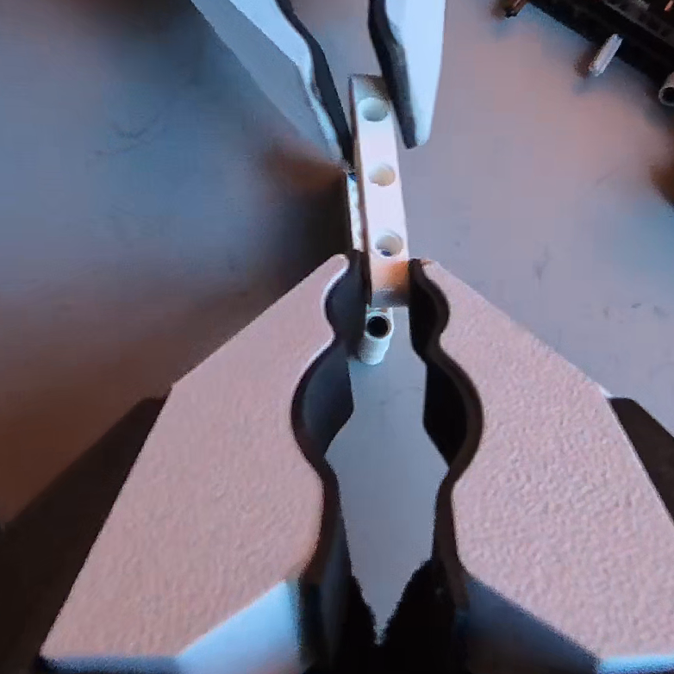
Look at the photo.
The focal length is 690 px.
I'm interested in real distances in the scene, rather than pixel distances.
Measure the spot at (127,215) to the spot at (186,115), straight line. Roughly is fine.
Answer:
I get 0.03m.
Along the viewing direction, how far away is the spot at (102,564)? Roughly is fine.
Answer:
It's roughly 0.07m from the lens.
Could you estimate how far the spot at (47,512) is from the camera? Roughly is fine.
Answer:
Looks like 0.08m.
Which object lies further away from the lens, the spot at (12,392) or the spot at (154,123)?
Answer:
The spot at (154,123) is deeper.
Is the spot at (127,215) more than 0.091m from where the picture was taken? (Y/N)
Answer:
Y
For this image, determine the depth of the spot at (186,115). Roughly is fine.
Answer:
I'd say 0.19m.
